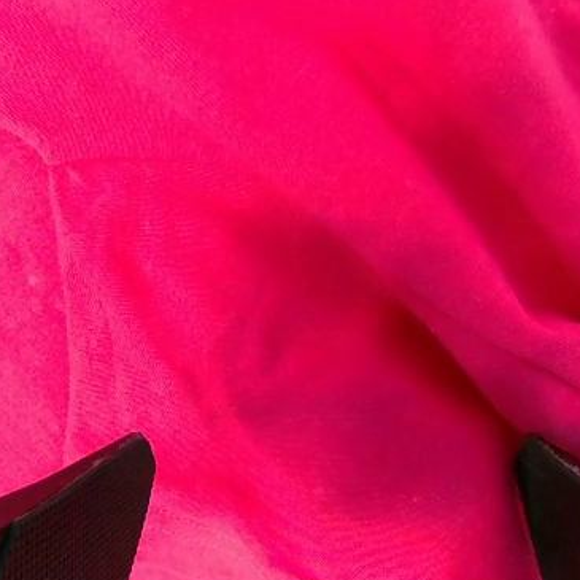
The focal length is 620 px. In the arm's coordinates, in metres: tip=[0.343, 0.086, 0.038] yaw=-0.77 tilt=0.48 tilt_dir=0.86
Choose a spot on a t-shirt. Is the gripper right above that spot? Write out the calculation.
T-shirt: pixel (337, 243)
Spot straight below the gripper: (330, 449)
Gap right in the picture ≈ 0.001 m
Gap up in the picture ≈ 0.048 m
Picture right, in the arm's axes = (cos(yaw), sin(yaw)) = (cos(-0.77), sin(-0.77)) = (0.718, -0.696)
Picture up, in the arm's axes = (-sin(yaw), cos(yaw)) = (0.696, 0.718)
Move = gap right × picture right + gap up × picture up = 0.001 × (0.718, -0.696) + 0.048 × (0.696, 0.718) = (0.034, 0.034) m
Goal = tip + move = (0.343, 0.086) + (0.034, 0.034) = (0.377, 0.120) m
Length of the move = √(0.034² + 0.034²) = 0.048 m
Lined up (within 0.02 m)? 0.048 ≥ 0.02, so no
